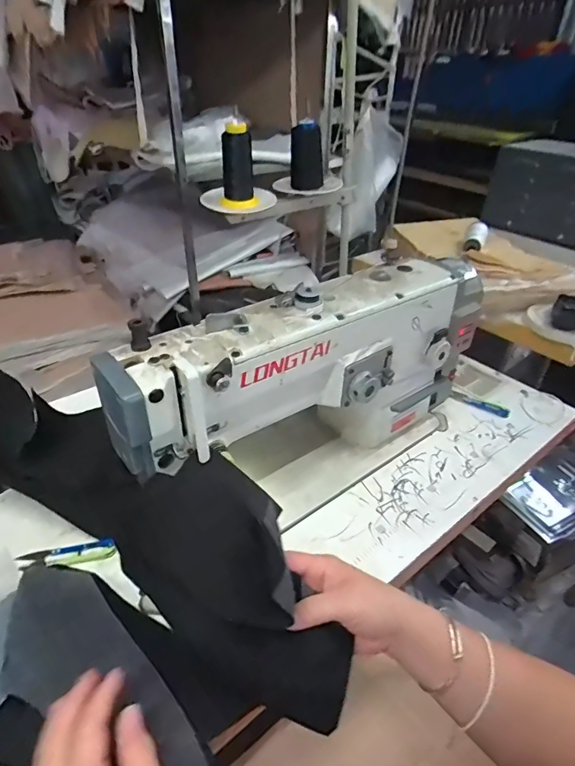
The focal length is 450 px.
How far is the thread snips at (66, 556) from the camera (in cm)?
49.4
